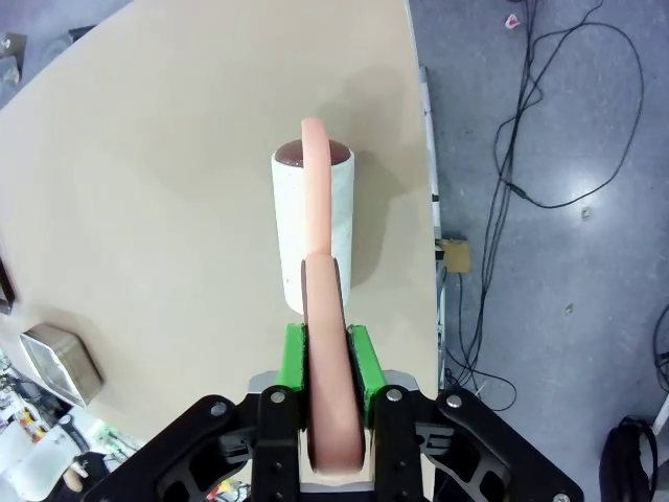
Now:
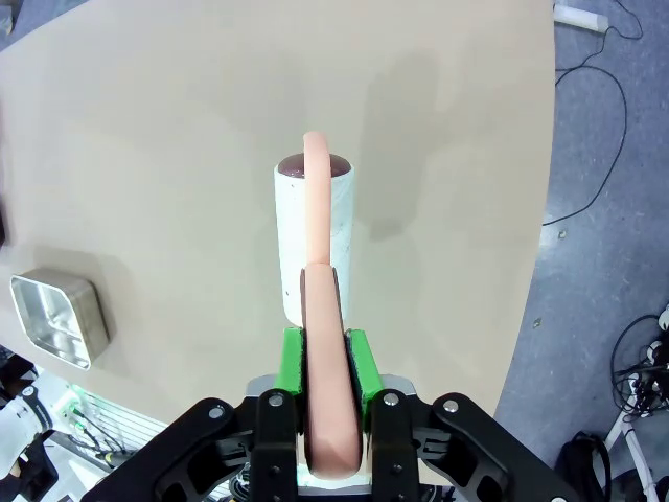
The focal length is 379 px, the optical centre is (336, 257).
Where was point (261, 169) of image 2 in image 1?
[159, 242]
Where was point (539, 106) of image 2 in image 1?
[414, 129]
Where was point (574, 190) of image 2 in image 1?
[593, 163]
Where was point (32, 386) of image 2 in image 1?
[69, 414]
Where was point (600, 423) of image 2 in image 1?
[646, 407]
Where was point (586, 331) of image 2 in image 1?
[624, 313]
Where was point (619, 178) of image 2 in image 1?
[642, 144]
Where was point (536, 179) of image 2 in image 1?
[426, 223]
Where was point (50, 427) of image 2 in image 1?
[88, 449]
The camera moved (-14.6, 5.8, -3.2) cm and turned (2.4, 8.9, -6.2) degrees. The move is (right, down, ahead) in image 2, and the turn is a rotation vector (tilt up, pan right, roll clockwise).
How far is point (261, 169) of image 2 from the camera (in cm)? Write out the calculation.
Same point in image 1: (159, 242)
Lens distortion: too large to triangulate
Depth by eye ≈ 33.5 cm
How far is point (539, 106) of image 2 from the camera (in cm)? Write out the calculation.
Same point in image 1: (414, 129)
Lens distortion: too large to triangulate
Depth by eye ≈ 26.2 cm
